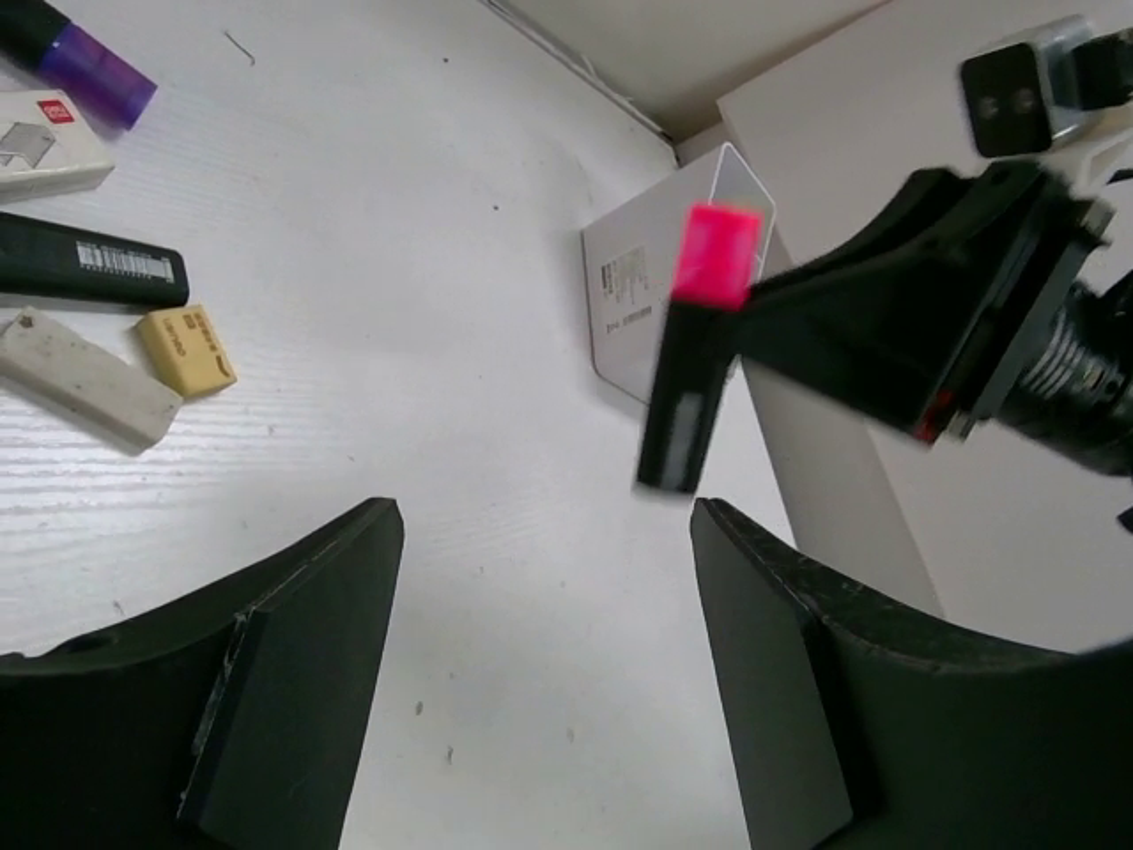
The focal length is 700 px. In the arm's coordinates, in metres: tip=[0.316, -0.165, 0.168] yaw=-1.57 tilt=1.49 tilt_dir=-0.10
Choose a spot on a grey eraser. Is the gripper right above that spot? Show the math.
Grey eraser: at (45, 355)
Where the gripper would land: (187, 639)
Error right in the picture ≈ -0.073 m
Error up in the picture ≈ 0.071 m
Picture right, in the arm's axes = (cos(yaw), sin(yaw)) = (cos(-1.57), sin(-1.57)) = (0.001, -1.000)
Picture up, in the arm's axes = (-sin(yaw), cos(yaw)) = (1.000, 0.001)
Move = error right * picture right + error up * picture up = -0.073 * (0.001, -1.000) + 0.071 * (1.000, 0.001) = (0.071, 0.073) m
Goal = tip + move = (0.316, -0.165) + (0.071, 0.073) = (0.387, -0.092) m
Distance to move = sqrt(0.071^2 + 0.073^2) = 0.102 m
Lined up (within 0.02 m)? 0.102 >= 0.02, so no
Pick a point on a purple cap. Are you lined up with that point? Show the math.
Purple cap: at (77, 66)
Where the gripper would land: (187, 639)
Error right in the picture ≈ -0.104 m
Error up in the picture ≈ 0.180 m
Picture right, in the arm's axes = (cos(yaw), sin(yaw)) = (cos(-1.57), sin(-1.57)) = (0.001, -1.000)
Picture up, in the arm's axes = (-sin(yaw), cos(yaw)) = (1.000, 0.001)
Move = error right * picture right + error up * picture up = -0.104 * (0.001, -1.000) + 0.180 * (1.000, 0.001) = (0.180, 0.104) m
Goal = tip + move = (0.316, -0.165) + (0.180, 0.104) = (0.496, -0.061) m
Distance to move = sqrt(0.180^2 + 0.104^2) = 0.208 m
Lined up (within 0.02 m)? 0.208 >= 0.02, so no
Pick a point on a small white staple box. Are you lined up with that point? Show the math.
Small white staple box: at (53, 154)
Where the gripper would land: (187, 639)
Error right in the picture ≈ -0.097 m
Error up in the picture ≈ 0.139 m
Picture right, in the arm's axes = (cos(yaw), sin(yaw)) = (cos(-1.57), sin(-1.57)) = (0.001, -1.000)
Picture up, in the arm's axes = (-sin(yaw), cos(yaw)) = (1.000, 0.001)
Move = error right * picture right + error up * picture up = -0.097 * (0.001, -1.000) + 0.139 * (1.000, 0.001) = (0.139, 0.097) m
Goal = tip + move = (0.316, -0.165) + (0.139, 0.097) = (0.455, -0.068) m
Distance to move = sqrt(0.139^2 + 0.097^2) = 0.169 m
Lined up (within 0.02 m)? 0.169 >= 0.02, so no
